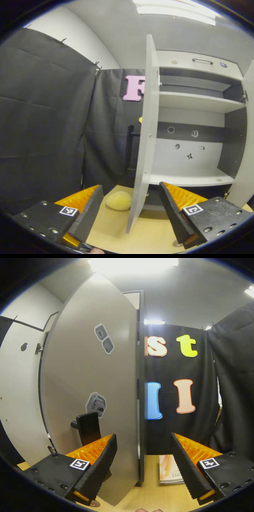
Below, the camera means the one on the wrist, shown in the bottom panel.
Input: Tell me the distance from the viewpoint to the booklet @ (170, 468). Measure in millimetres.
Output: around 406 mm
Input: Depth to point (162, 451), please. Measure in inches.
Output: around 29.3 in
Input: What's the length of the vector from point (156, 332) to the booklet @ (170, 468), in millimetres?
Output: around 1177 mm
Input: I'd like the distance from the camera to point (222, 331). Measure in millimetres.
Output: around 584 mm
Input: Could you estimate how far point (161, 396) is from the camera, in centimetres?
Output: around 79.1 cm
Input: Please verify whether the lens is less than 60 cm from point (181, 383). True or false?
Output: false
